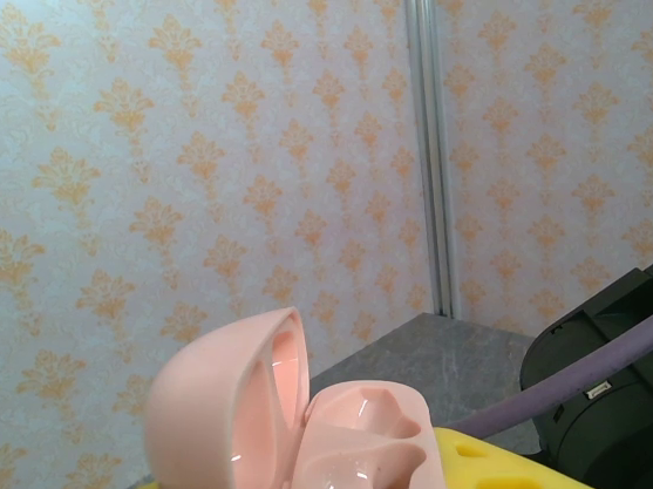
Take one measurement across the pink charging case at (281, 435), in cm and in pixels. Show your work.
True size ≈ 4.0 cm
Edge pixels: (145, 435), (434, 435)
Size in pixels = 434 − 145 = 289 px
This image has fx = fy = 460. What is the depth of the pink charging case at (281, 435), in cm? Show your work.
Depth = focal length × true size / size in pixels = 460 × 4.0 / 289 = 6.4 cm
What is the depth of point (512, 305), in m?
0.818
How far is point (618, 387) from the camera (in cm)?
13.4
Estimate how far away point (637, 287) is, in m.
0.153
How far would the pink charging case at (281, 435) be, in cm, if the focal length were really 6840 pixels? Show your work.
Depth = focal length × true size / size in pixels = 6840 × 4.0 / 289 = 94.7 cm
